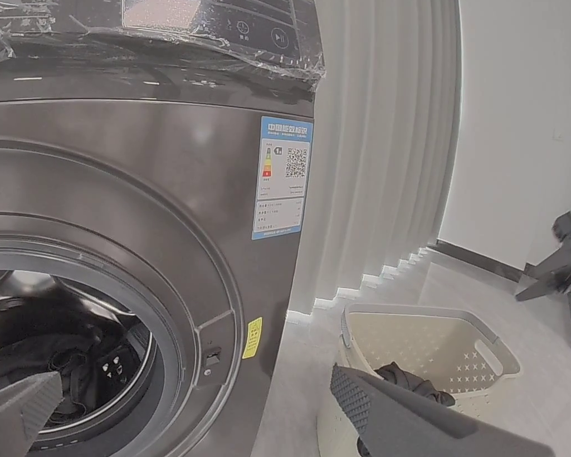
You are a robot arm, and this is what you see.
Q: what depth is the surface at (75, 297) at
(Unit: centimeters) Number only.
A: 41.6
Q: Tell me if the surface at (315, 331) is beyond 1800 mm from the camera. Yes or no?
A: no
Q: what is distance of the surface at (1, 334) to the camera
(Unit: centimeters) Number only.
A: 33.4
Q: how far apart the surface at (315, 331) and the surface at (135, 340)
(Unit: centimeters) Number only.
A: 80.4
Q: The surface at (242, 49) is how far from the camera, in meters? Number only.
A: 0.193
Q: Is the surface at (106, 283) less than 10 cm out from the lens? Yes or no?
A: no
